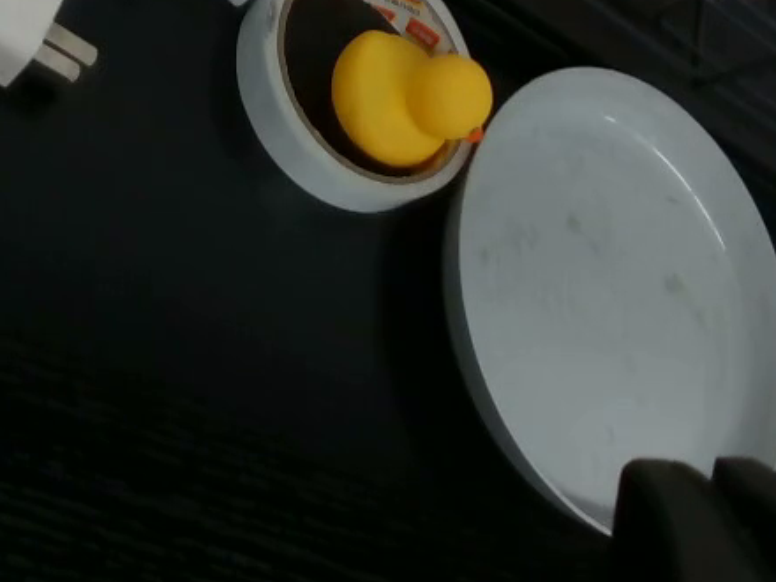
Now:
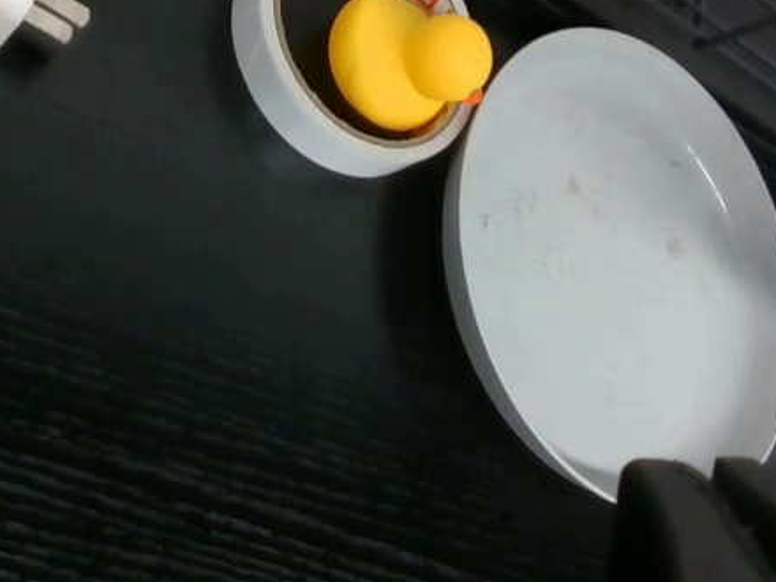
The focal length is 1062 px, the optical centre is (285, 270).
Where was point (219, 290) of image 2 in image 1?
[221, 324]
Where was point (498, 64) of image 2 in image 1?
[498, 103]
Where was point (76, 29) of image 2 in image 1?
[84, 67]
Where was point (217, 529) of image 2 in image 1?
[218, 564]
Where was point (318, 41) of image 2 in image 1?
[321, 79]
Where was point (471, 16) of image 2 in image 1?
[472, 56]
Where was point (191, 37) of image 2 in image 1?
[196, 76]
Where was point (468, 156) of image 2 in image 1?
[468, 192]
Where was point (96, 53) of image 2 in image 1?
[102, 91]
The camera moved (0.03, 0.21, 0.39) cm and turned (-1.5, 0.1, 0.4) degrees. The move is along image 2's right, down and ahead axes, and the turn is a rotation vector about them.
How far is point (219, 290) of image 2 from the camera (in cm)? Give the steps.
Match in image 1: (221, 324)
Lens distortion: small
Corrected for the turn = (221, 324) rotated by (1.5, -0.1, -0.4) degrees = (219, 297)
Disparity in y = 297 - 290 = 7 px, too small to triangulate
Depth ≈ 33.5 cm
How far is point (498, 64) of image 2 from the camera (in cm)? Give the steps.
Match in image 1: (498, 103)
Lens distortion: small
Corrected for the turn = (498, 103) rotated by (1.5, -0.1, -0.4) degrees = (496, 73)
Disparity in y = 73 - 64 = 9 px, too small to triangulate
Depth ≈ 43.0 cm
